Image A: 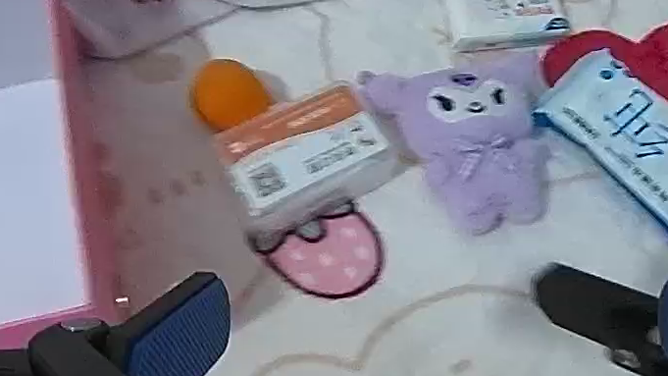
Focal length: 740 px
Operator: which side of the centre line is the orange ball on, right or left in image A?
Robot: Left
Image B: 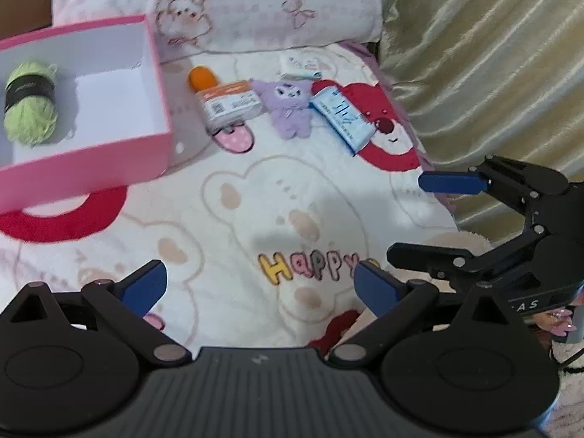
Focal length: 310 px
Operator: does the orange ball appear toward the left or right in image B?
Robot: Left
